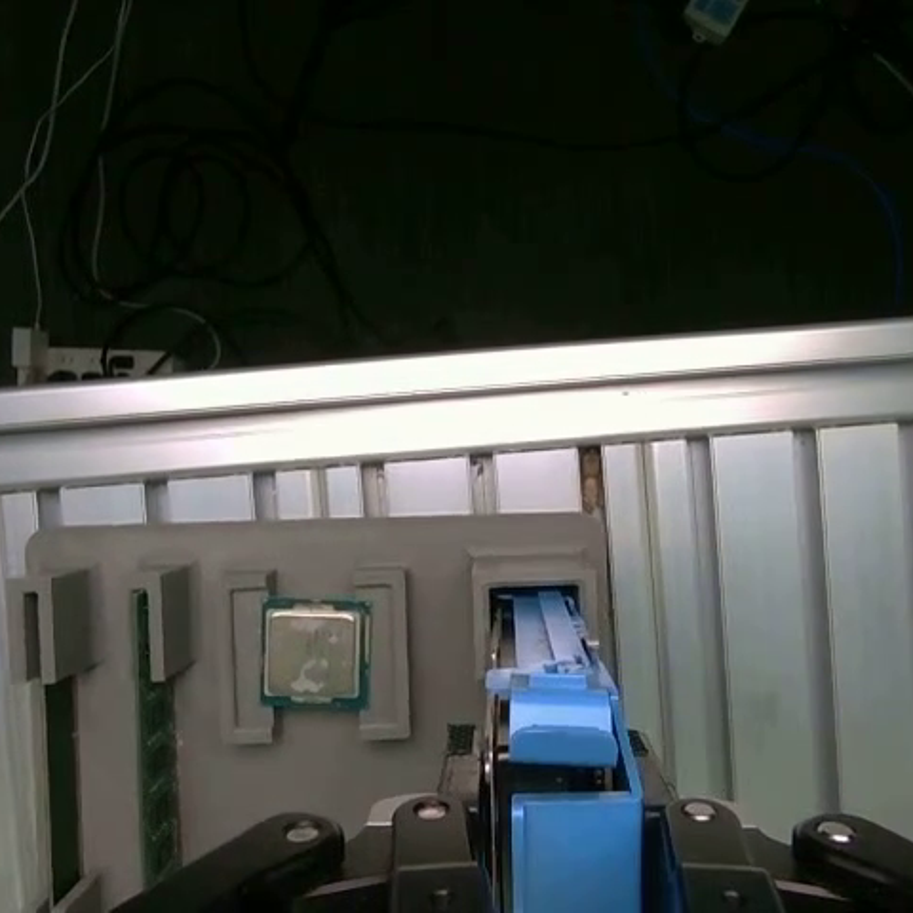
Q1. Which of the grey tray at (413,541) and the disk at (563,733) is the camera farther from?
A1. grey tray

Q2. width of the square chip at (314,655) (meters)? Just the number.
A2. 0.036

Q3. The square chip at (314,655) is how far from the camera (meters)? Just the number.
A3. 0.257

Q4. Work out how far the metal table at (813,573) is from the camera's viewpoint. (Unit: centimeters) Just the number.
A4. 28.2

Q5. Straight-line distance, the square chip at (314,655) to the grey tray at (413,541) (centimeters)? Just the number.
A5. 5.1

